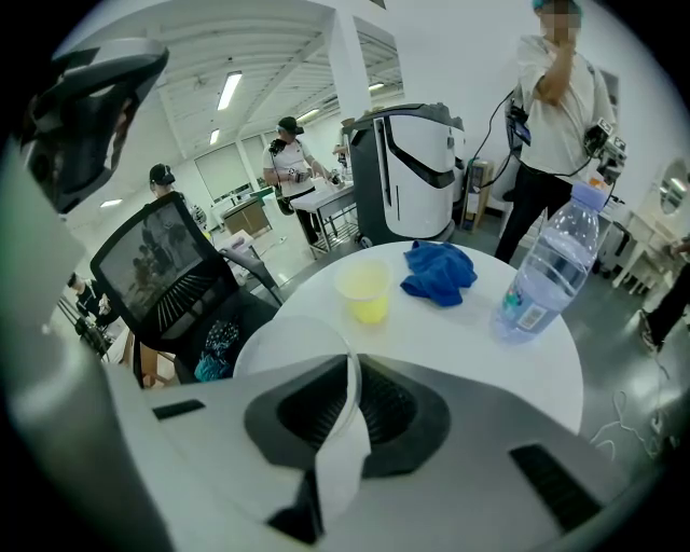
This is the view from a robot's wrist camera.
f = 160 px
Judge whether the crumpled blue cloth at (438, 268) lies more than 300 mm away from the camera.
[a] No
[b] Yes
a
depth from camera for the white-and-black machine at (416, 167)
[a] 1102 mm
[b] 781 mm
b
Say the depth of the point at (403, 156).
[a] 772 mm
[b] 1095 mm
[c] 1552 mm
a
